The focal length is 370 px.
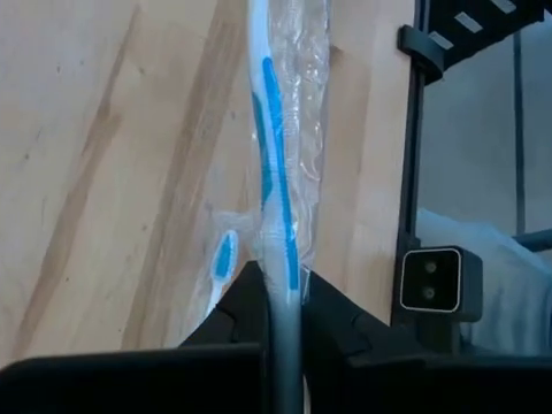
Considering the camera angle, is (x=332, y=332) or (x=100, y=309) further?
(x=100, y=309)

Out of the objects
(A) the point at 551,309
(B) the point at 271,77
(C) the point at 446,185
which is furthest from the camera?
(C) the point at 446,185

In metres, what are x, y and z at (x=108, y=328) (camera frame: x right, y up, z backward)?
(-0.084, -0.061, -0.180)

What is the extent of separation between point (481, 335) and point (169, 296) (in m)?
0.724

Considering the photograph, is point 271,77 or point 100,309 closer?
point 271,77

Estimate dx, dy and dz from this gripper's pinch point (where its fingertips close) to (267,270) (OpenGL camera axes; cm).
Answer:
(-0.2, 0.5, 2.3)

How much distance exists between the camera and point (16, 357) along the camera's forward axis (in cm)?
15.7

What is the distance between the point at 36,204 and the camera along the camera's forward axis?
0.173 m

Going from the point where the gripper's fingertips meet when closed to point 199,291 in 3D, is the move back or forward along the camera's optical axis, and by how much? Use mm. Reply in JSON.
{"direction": "forward", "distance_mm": 98}

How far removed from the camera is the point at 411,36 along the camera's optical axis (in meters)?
0.349

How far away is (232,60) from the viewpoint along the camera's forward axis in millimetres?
251

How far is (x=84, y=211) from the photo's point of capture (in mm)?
184

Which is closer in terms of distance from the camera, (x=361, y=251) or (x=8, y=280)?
(x=8, y=280)

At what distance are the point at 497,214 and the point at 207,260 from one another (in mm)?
1845

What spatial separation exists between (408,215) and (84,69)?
25.7 cm

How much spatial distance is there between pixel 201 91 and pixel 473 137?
71.94 inches

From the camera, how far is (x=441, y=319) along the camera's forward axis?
251mm

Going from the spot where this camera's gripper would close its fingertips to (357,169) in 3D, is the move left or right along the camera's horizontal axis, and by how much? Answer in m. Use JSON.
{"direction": "right", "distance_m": 0.061}

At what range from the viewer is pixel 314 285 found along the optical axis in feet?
0.291

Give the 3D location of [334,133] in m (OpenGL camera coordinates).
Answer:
(0.043, 0.055, -0.285)

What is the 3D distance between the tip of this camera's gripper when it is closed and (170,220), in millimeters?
115

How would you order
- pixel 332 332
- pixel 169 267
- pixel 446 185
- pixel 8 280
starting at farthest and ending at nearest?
pixel 446 185, pixel 169 267, pixel 8 280, pixel 332 332

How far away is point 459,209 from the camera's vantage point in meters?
1.622

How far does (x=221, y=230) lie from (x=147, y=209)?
45 millimetres

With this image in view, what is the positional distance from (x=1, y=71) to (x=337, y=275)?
0.231m

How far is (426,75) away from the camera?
0.366 meters

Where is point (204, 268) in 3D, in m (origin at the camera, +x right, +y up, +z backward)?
(-0.042, -0.035, -0.212)
